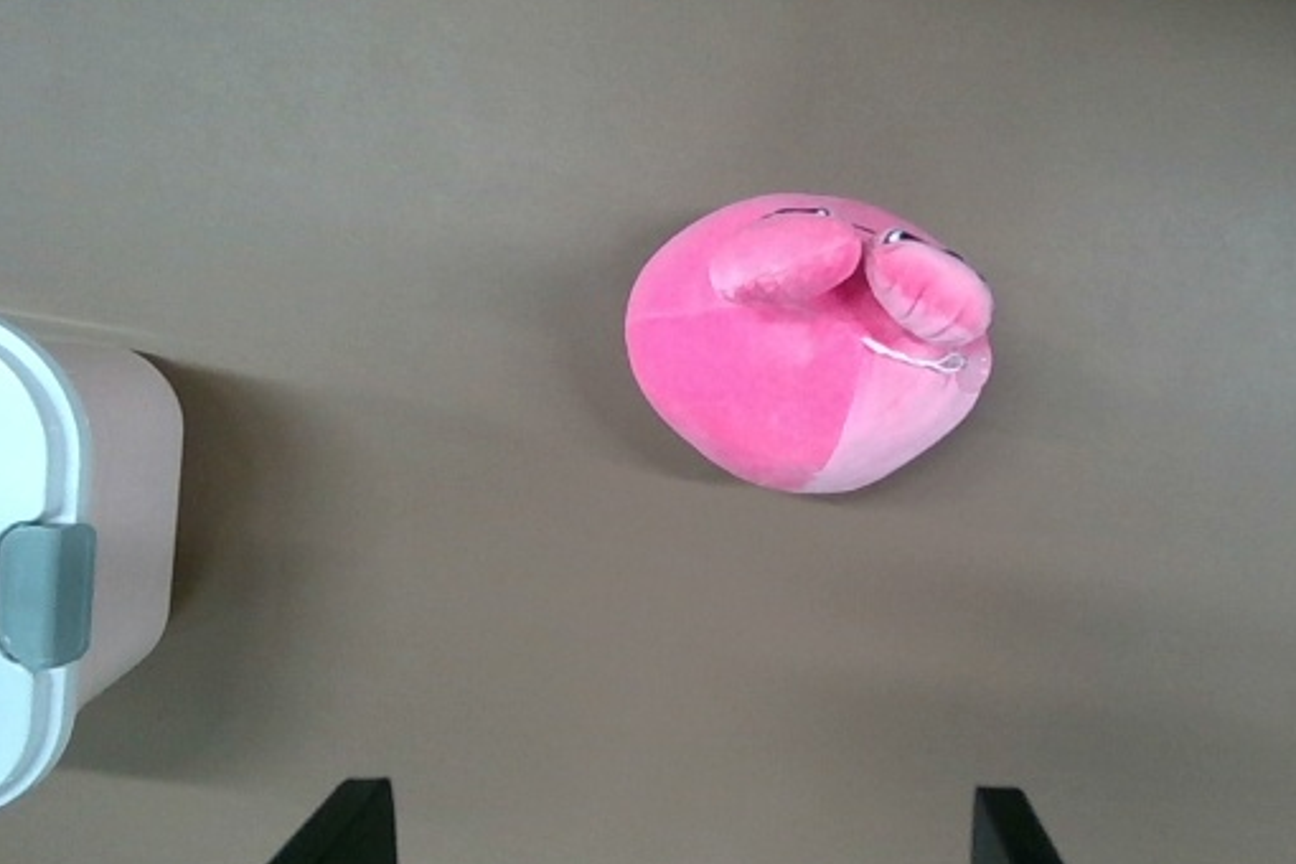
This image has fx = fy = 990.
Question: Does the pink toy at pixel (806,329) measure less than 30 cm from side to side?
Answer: Yep

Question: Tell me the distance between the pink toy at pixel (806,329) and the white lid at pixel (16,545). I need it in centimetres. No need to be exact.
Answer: 35 cm

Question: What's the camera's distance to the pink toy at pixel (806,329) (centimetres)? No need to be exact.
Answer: 43 cm

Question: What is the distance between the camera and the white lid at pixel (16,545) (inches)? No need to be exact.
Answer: 17 in

